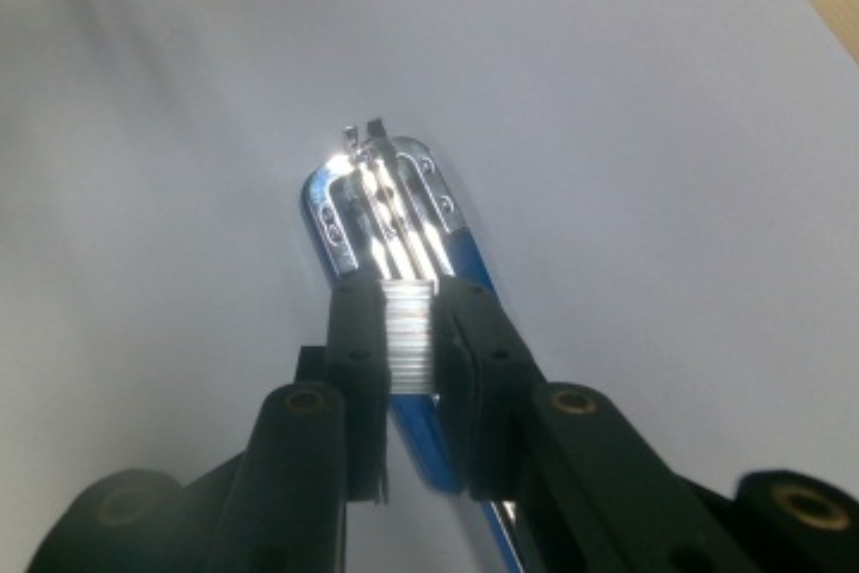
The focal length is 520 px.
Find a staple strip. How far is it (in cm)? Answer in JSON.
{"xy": [409, 333], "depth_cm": 9.6}
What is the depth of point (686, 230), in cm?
20.9
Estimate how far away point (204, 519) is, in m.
0.06
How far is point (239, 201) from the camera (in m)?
0.22
